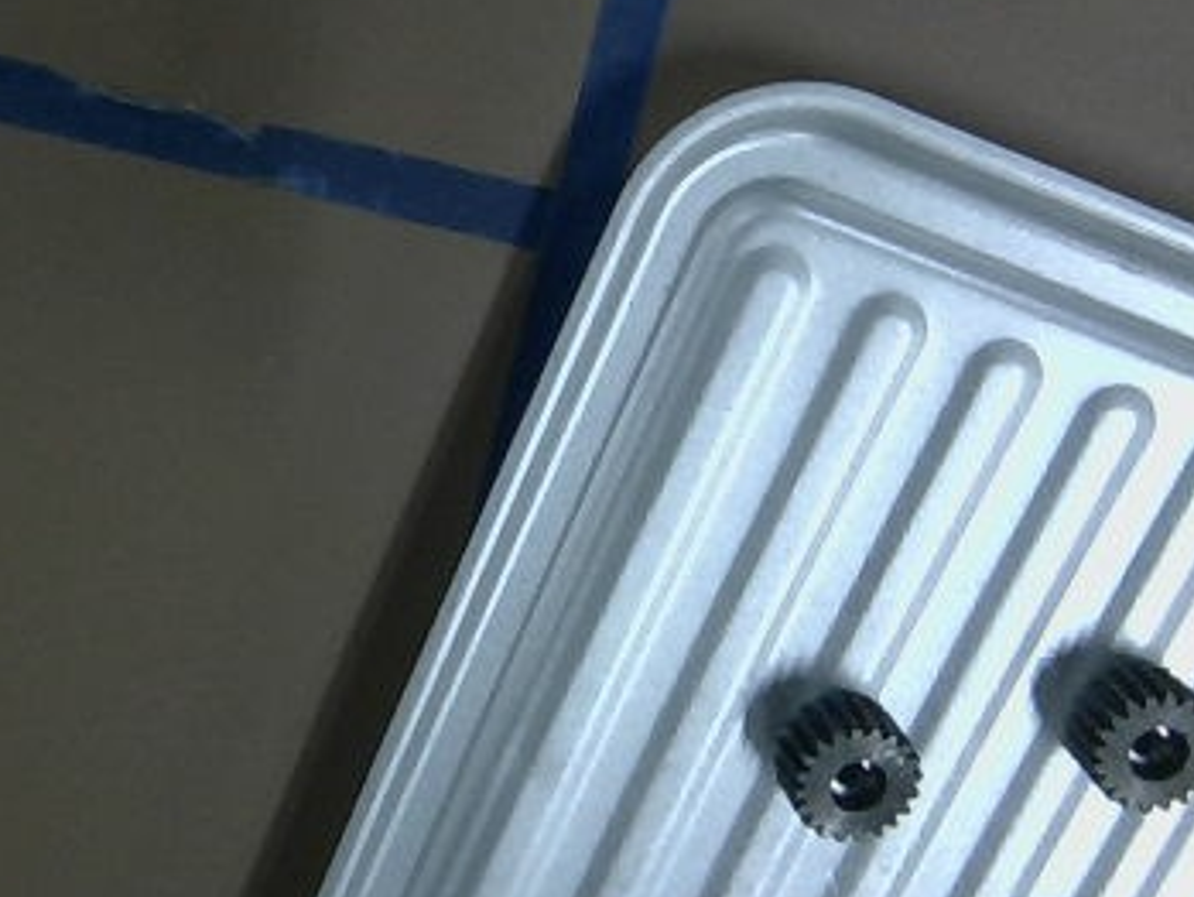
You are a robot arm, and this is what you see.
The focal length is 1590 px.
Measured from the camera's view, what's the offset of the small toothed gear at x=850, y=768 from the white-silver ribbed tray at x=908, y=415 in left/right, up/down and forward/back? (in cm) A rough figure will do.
Left by 1 cm, down by 6 cm, forward by 1 cm
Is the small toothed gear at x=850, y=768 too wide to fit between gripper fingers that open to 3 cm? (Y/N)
N
